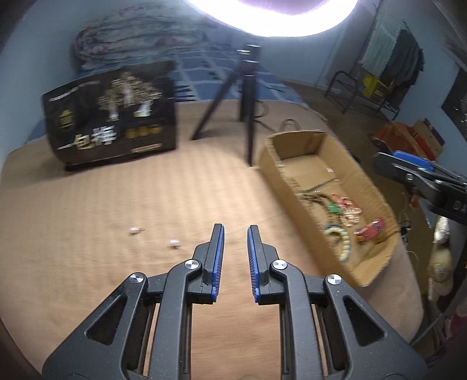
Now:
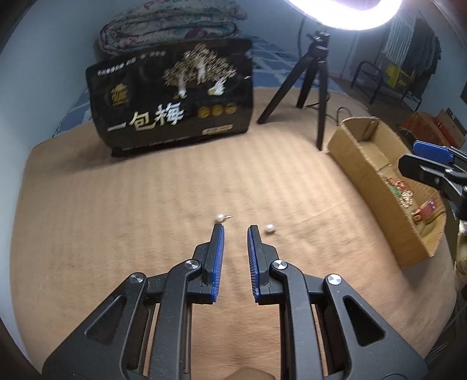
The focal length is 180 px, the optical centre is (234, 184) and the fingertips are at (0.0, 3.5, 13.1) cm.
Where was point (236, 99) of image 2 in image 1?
[160, 120]
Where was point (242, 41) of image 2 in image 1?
[167, 63]
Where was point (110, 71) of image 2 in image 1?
[58, 98]
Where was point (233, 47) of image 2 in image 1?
[157, 71]
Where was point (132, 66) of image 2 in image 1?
[75, 93]
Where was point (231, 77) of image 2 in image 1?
[157, 99]
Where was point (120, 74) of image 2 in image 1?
[67, 101]
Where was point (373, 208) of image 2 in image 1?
[300, 228]
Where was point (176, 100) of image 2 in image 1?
[109, 122]
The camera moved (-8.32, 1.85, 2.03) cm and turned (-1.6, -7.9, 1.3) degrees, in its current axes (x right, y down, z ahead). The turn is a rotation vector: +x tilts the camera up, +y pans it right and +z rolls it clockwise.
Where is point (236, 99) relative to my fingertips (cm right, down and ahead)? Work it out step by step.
Same point in image 1: (160, 120)
Lens distortion: too large to triangulate
Depth by eye ≈ 23.9 cm
Right of the camera ≈ 0.3 cm
Down from the camera ≈ -12.2 cm
Offset = (right, down, depth) - fingertips = (0.3, -12.2, 23.9) - (0.0, 3.5, 13.1) = (0.3, -15.7, 10.8) cm
If I closed now, would that point be between the fingertips? no
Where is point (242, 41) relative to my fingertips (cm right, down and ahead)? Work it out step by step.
Same point in image 1: (167, 63)
Lens distortion: too large to triangulate
Depth by eye ≈ 18.3 cm
Right of the camera ≈ 1.1 cm
Down from the camera ≈ -19.0 cm
Offset = (right, down, depth) - fingertips = (1.1, -19.0, 18.3) - (0.0, 3.5, 13.1) = (1.1, -22.5, 5.2) cm
If I closed now, would that point be between the fingertips? no
